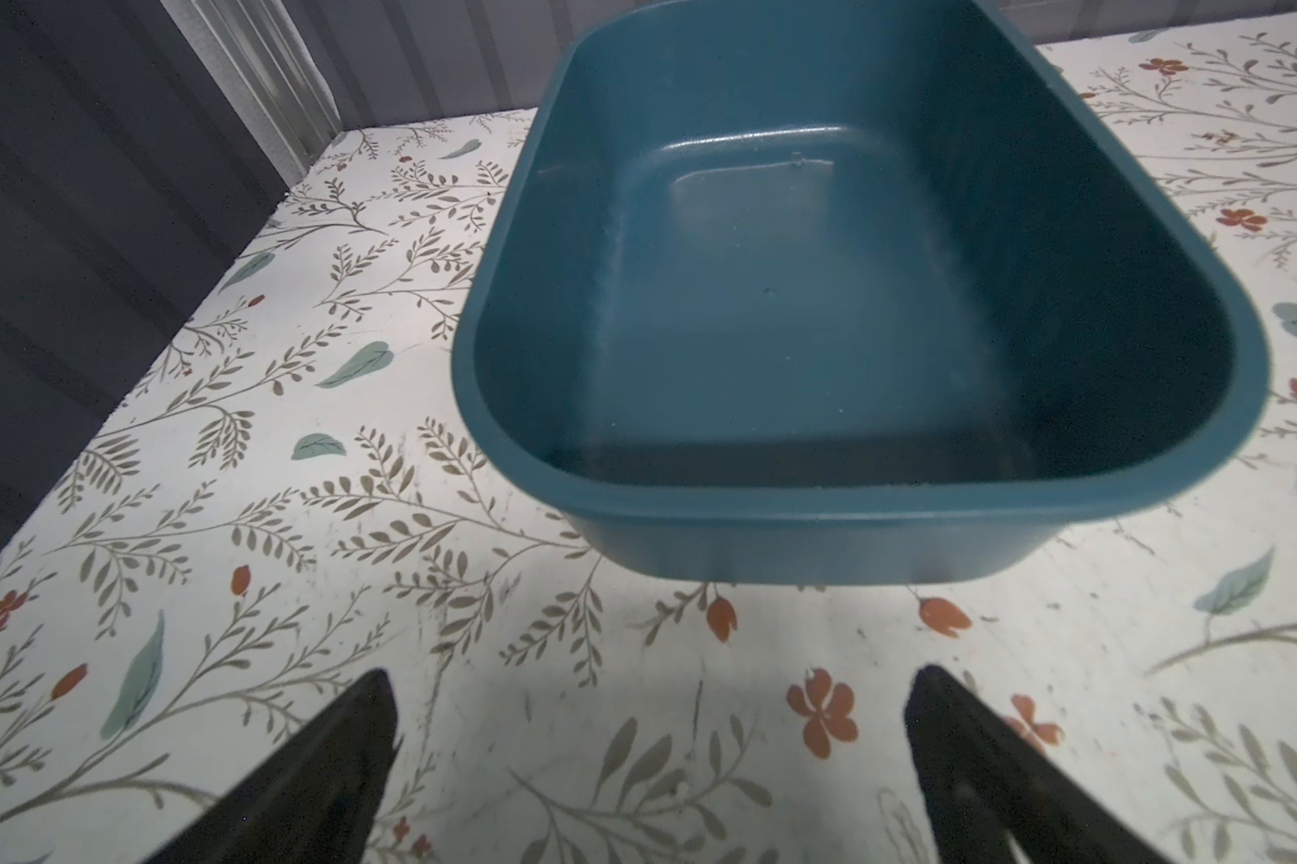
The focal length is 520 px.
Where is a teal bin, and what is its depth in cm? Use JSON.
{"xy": [854, 330], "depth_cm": 19.0}
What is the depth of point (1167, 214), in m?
0.115
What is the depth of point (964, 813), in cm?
8.1
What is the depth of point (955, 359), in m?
0.175
